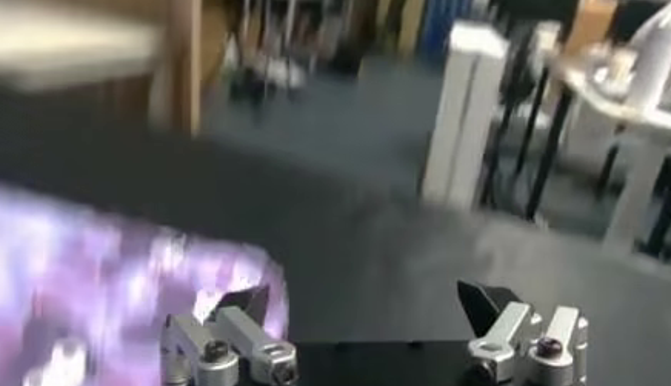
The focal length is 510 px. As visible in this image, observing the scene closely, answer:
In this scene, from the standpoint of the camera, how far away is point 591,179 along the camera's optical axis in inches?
124.82

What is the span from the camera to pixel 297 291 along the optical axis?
32.8 cm

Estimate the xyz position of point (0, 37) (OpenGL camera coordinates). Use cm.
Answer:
(-61.4, 28.5, -91.8)

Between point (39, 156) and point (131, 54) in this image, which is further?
point (131, 54)

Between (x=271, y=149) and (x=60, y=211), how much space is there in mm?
2471

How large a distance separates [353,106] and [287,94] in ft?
1.801

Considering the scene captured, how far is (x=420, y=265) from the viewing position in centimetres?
37.8

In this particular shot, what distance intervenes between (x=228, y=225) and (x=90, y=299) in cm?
13.5

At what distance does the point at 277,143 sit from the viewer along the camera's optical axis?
3.013 meters

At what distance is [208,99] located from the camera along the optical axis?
363.4cm

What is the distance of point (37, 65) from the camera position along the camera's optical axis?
2.817 ft

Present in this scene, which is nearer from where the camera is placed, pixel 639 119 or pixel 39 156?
pixel 39 156

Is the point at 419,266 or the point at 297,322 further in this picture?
the point at 419,266

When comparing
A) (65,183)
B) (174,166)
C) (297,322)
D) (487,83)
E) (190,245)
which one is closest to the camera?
(297,322)

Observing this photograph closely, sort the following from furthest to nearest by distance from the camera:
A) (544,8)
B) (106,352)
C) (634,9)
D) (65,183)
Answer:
(634,9), (544,8), (65,183), (106,352)

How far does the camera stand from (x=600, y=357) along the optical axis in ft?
1.021

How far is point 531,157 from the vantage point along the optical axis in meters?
3.259

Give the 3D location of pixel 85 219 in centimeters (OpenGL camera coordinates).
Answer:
(-18.1, -1.9, -36.8)

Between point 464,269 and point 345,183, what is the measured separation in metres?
0.158

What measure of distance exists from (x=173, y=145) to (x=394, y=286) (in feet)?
0.960

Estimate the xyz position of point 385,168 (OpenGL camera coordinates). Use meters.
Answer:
(0.288, 0.143, -2.915)

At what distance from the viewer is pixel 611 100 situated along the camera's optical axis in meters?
1.185

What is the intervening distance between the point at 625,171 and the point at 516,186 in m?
0.865
